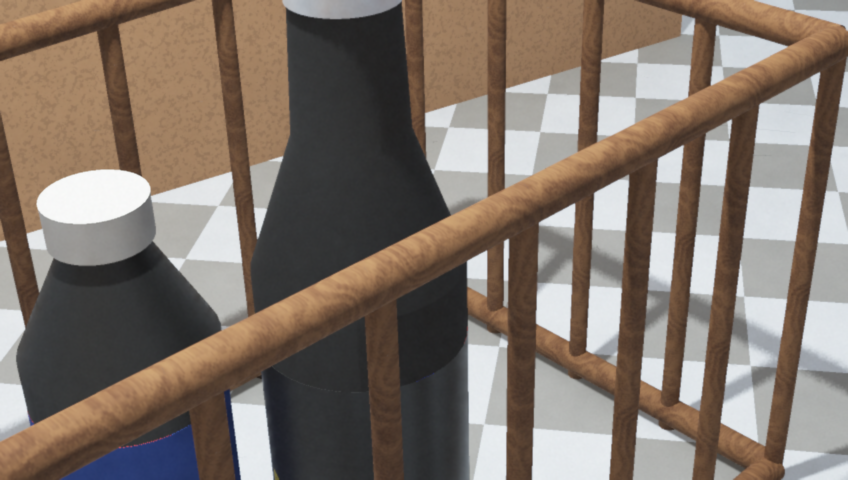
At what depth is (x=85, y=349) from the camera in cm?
34.3

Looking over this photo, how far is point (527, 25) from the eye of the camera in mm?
769

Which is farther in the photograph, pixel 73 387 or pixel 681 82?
pixel 681 82

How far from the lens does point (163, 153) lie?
0.67 meters

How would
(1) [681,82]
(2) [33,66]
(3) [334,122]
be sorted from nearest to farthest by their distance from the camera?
1. (3) [334,122]
2. (2) [33,66]
3. (1) [681,82]

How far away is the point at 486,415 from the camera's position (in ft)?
1.67

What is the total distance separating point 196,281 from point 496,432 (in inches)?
7.02

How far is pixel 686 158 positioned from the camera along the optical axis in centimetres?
43.8

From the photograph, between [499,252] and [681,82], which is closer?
[499,252]

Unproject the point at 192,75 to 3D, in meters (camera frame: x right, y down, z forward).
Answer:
(-0.120, -0.085, 0.657)

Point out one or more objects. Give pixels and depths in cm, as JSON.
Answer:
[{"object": "bottle", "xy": [111, 318], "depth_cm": 34.3}]

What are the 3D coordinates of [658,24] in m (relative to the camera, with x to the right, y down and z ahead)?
(0.154, -0.141, 0.832)

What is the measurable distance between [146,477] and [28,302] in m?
0.11

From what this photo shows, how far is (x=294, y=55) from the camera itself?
0.31 m

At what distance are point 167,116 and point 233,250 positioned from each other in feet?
0.29

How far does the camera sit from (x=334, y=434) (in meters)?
0.35

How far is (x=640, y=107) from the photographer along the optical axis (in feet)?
2.47

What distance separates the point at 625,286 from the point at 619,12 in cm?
49.0
